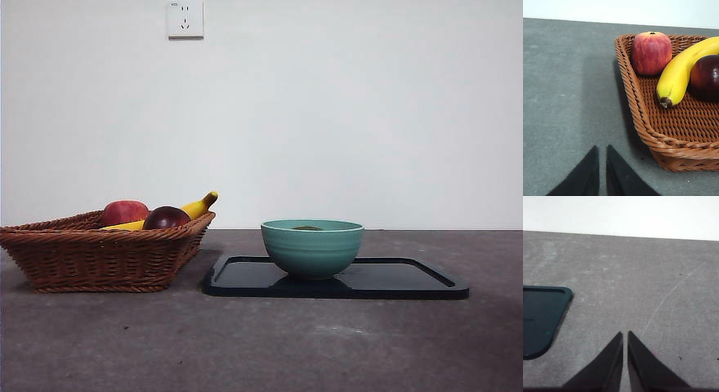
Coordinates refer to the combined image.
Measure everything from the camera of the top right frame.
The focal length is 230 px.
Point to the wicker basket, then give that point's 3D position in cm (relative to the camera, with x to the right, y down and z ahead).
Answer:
(661,141), at (3.6, 3.9, 21.3)

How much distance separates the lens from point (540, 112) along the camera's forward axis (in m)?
0.320

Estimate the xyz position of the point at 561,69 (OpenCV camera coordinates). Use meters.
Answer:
(-0.110, -0.053, 0.429)

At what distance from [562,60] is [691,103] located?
0.257 m

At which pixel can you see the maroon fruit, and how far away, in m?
(714,76), 0.335 m

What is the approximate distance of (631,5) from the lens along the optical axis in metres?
0.683

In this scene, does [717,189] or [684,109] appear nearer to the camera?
[717,189]

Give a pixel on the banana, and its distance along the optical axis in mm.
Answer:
[681, 67], 363 mm

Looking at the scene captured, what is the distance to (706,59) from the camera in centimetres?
35.0

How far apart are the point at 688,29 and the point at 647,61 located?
399mm

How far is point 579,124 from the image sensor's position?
308mm

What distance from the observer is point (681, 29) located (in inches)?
27.86

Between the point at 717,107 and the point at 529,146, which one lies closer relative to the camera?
the point at 529,146

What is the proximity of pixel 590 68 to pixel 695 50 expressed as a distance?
186 mm

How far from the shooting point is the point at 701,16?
719mm

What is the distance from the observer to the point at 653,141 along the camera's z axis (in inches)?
8.31

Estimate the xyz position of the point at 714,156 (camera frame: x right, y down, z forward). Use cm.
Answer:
(8.0, 5.0, 20.9)

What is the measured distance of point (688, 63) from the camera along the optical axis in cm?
37.1

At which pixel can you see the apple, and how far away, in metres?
[650, 53], 0.377 metres

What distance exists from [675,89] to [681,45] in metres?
0.160

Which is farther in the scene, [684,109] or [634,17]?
[634,17]
